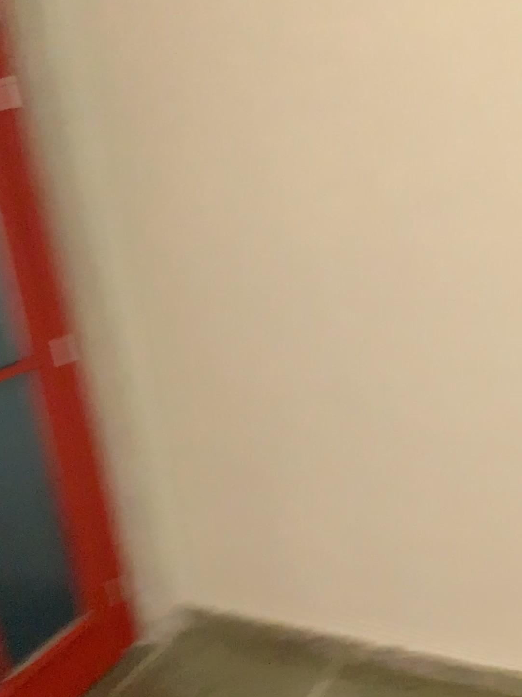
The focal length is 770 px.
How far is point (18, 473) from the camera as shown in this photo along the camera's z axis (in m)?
2.37

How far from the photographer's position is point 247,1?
2079 millimetres

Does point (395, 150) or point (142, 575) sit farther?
point (142, 575)

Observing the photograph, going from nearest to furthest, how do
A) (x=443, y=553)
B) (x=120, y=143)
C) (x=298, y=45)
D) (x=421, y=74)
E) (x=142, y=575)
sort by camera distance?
(x=421, y=74) < (x=298, y=45) < (x=443, y=553) < (x=120, y=143) < (x=142, y=575)

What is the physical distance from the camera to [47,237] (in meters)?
2.44

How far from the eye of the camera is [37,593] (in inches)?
95.6

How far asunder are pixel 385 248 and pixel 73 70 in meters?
1.13

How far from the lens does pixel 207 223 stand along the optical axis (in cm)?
234

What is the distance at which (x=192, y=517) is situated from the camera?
8.88 ft

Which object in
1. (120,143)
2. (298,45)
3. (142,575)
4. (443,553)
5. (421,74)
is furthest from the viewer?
(142,575)

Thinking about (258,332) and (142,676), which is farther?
(142,676)

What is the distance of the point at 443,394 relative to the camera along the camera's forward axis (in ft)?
6.92

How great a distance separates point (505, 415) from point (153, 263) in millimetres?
1173

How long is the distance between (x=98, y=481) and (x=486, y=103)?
1679mm

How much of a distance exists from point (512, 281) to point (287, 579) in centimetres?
125

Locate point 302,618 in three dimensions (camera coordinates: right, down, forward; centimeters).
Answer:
(14, 90, 257)

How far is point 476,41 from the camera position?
1.82m

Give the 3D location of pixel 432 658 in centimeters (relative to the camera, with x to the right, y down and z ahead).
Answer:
(52, 95, 235)

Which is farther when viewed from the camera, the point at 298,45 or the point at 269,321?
the point at 269,321

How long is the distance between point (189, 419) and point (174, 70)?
1093mm

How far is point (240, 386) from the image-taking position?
8.03 feet

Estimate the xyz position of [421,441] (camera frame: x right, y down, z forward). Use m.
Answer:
(0.45, 0.26, 2.18)

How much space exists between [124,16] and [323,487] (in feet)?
5.01
